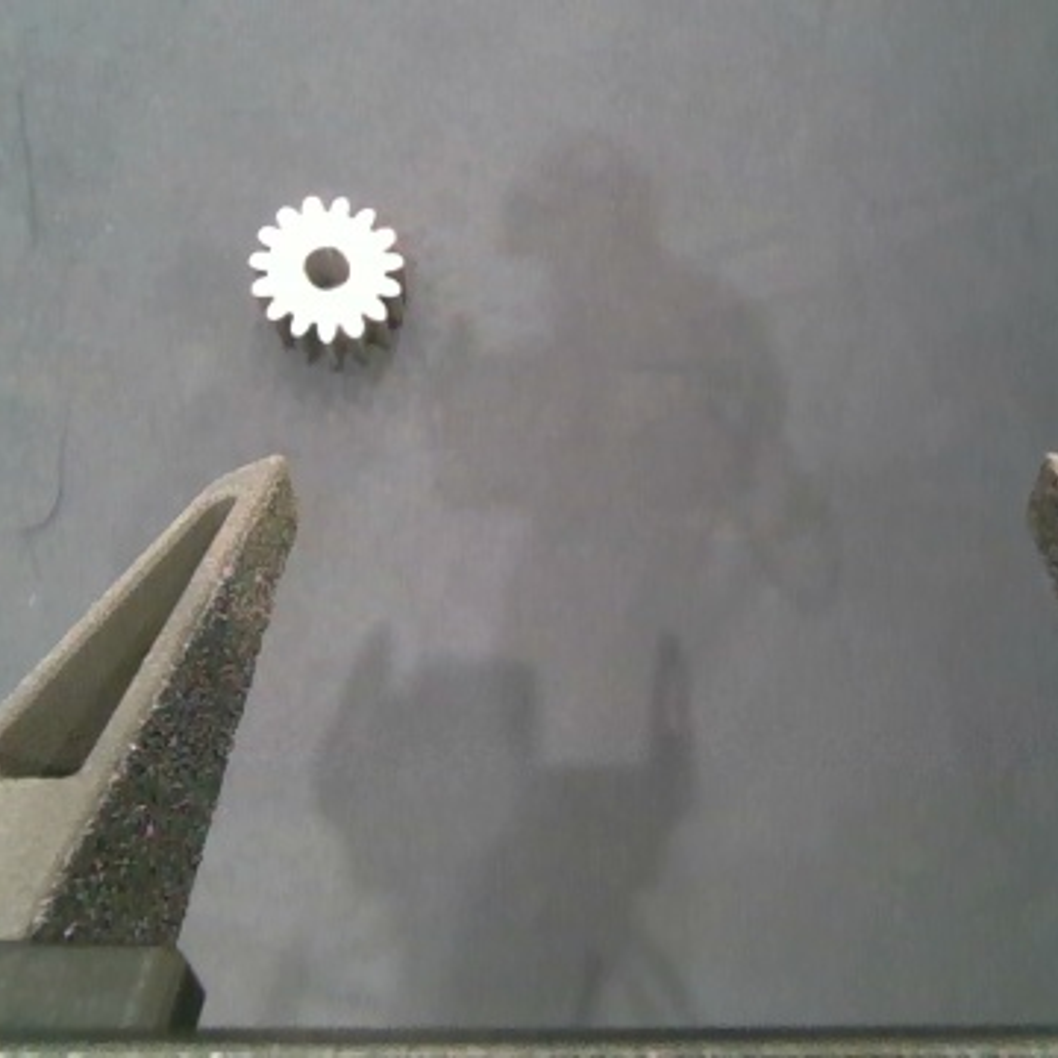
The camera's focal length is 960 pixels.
<question>20 mm of clearance, enough for the gear @ (330, 283)?</question>
<answer>No</answer>
<question>How far is the gear @ (330, 283) from where the picture was taken? No need to be exact.</question>
<answer>338 mm</answer>
